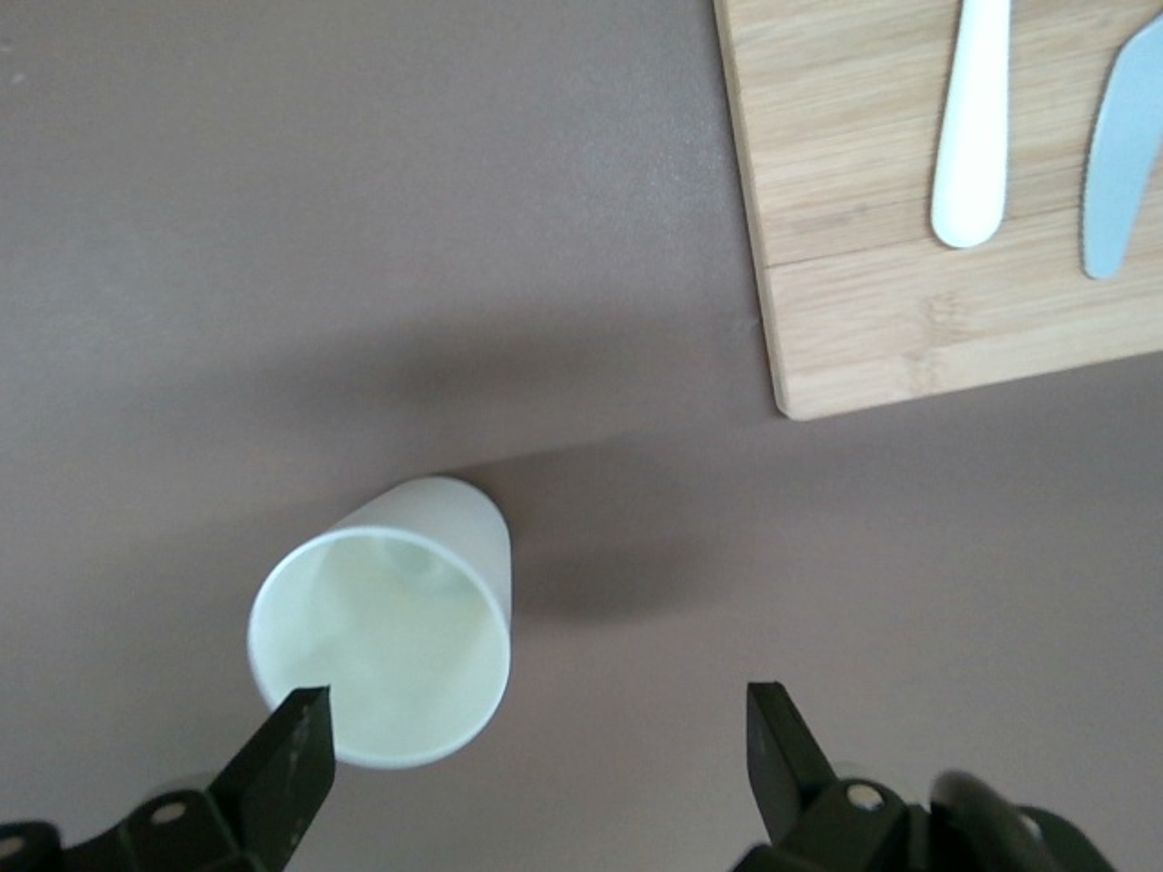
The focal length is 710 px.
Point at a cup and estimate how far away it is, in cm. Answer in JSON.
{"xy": [386, 609], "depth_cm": 25.9}
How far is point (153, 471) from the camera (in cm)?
27.0
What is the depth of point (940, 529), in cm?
27.2
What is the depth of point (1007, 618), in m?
0.281
